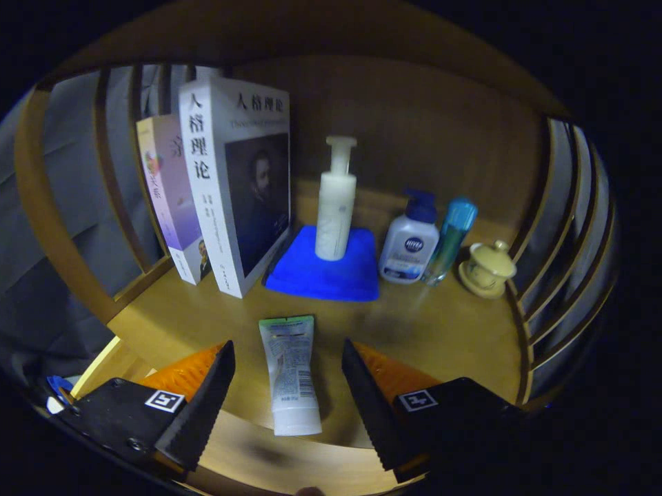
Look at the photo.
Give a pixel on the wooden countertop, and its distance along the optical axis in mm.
column 439, row 331, 223 millimeters
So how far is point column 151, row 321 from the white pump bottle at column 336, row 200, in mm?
273
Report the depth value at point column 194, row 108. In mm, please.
119
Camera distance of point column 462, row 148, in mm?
250
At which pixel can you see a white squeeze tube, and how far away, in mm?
column 289, row 375, 148 millimeters
